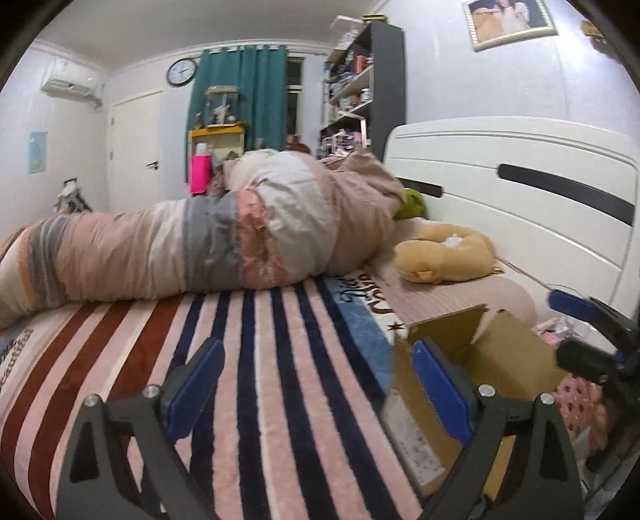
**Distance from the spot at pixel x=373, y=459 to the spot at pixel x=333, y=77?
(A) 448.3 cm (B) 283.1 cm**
B

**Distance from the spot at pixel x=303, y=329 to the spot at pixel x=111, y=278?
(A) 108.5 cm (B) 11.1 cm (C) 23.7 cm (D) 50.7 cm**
D

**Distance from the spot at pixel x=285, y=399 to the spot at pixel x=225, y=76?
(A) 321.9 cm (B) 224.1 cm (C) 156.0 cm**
A

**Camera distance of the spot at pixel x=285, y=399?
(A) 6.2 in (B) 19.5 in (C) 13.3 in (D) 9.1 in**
C

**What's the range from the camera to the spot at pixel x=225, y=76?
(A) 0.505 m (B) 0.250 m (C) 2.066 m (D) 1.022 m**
C

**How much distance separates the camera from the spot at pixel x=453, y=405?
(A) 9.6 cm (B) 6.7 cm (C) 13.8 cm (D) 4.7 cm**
B

